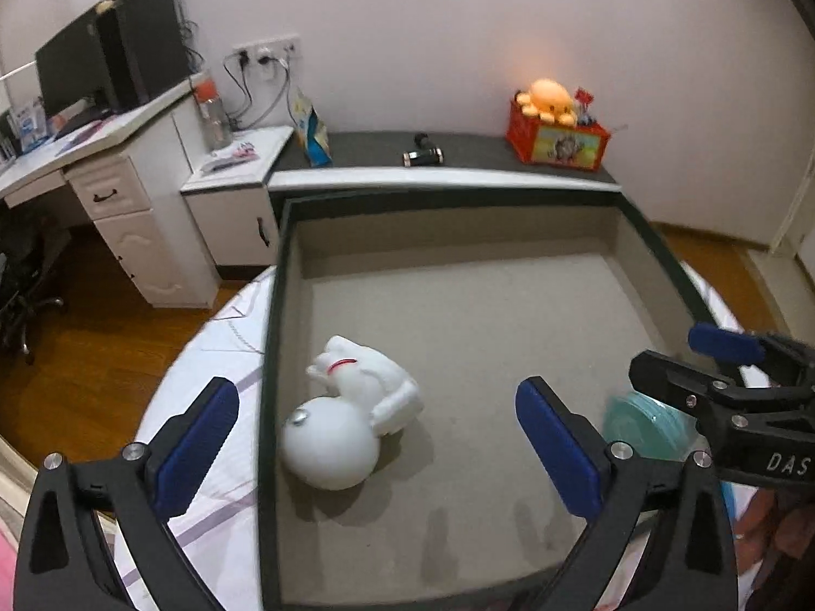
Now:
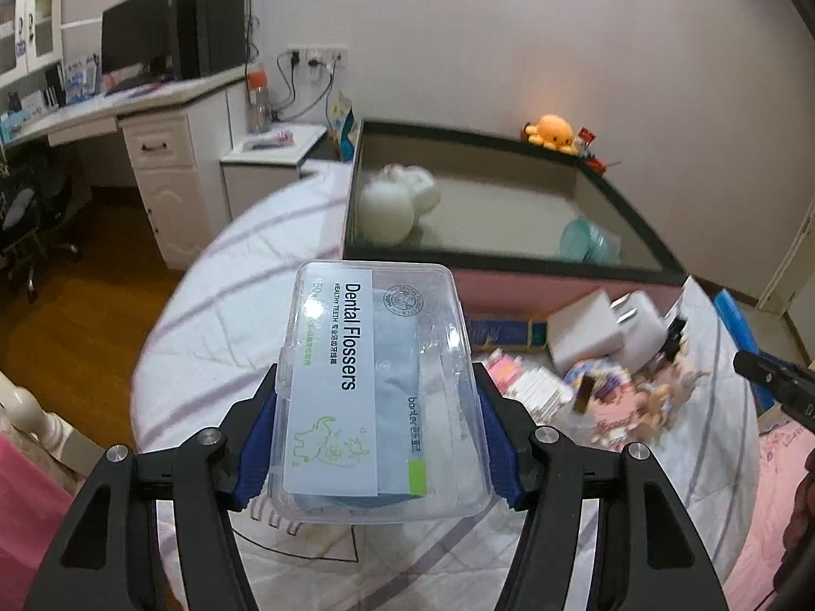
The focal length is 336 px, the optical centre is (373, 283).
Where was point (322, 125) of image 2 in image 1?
[287, 126]
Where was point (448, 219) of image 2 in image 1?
[437, 379]
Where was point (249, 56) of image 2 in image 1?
[193, 65]
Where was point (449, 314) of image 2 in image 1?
out of view
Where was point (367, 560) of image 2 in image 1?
out of view
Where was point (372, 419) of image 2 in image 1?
out of view
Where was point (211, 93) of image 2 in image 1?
[153, 121]
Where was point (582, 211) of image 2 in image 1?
[625, 278]
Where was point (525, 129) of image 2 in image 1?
[516, 99]
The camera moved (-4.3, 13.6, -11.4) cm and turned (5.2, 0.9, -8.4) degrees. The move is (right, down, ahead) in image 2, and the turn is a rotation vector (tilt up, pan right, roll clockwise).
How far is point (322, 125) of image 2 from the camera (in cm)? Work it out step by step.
In image 1: (287, 126)
Lens distortion: too large to triangulate
Depth by eye ≈ 127.6 cm
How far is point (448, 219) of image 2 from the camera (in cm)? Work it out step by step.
In image 1: (437, 379)
Lens distortion: small
Corrected for the turn = (437, 379) rotated by (-5.2, -0.9, 8.4) degrees = (416, 421)
Parallax in y = 421 − 219 = 202 px
Pixels from centre = 421 − 283 = 138 px
Depth = (focal length × move down − pixels from centre × move ahead) ÷ parallax = (336 × 13.6 − 138 × (-11.4)) ÷ 202 = (4569.6 − (-1573.2)) ÷ 202 = 6142.8 ÷ 202 = 30.4 cm
